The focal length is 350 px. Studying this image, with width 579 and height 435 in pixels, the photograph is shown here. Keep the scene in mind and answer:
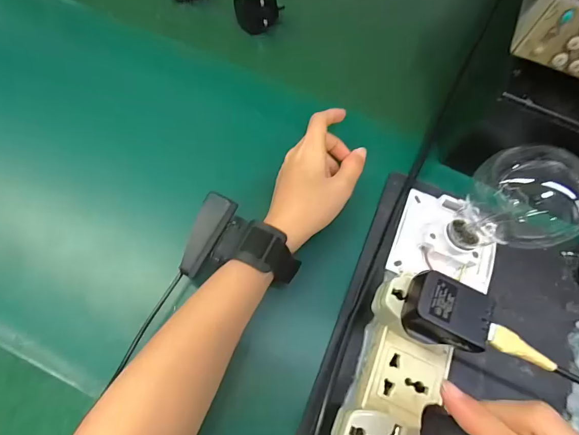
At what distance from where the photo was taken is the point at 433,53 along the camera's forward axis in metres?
0.43

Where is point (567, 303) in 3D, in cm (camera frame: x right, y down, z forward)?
(24.8, 7.6, 32.4)

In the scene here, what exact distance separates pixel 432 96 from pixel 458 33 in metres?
0.08

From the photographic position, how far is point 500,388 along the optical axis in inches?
11.36

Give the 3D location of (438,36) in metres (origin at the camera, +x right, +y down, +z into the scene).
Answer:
(0.185, -0.225, 0.432)

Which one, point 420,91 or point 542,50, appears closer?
point 542,50

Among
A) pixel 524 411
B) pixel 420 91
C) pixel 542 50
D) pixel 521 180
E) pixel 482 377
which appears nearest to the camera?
pixel 524 411

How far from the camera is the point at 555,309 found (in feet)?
1.05

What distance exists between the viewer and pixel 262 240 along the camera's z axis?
0.858 feet

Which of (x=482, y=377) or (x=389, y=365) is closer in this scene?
(x=389, y=365)

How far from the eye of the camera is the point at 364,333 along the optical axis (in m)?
0.29

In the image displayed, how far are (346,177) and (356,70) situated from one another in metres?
0.26

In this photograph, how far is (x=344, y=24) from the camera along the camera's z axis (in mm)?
472

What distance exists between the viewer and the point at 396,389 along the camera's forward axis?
256 millimetres

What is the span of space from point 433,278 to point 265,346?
15.7 centimetres

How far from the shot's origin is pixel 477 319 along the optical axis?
22.3 centimetres

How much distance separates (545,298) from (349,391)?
7.82 inches

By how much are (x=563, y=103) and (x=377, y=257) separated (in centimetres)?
18.9

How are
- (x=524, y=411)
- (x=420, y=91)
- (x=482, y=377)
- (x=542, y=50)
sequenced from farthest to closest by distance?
(x=420, y=91) > (x=482, y=377) > (x=542, y=50) > (x=524, y=411)

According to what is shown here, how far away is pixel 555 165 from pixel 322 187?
152 millimetres

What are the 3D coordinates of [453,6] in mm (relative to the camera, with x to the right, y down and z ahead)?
(199, -255, 419)

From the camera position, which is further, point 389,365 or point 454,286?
point 389,365

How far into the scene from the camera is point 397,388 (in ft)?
0.84
